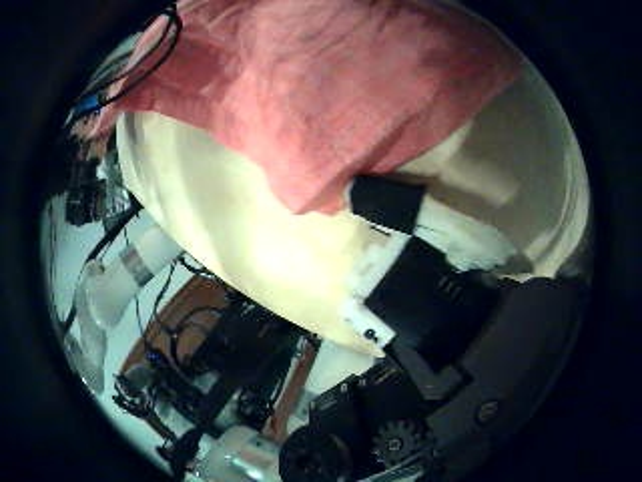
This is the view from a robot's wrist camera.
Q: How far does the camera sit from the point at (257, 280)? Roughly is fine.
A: 15 cm.
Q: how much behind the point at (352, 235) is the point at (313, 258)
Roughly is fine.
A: 2 cm.
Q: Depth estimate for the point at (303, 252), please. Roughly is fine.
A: 10 cm.
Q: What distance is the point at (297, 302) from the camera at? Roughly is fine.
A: 15 cm.
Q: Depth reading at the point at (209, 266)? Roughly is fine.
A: 20 cm.
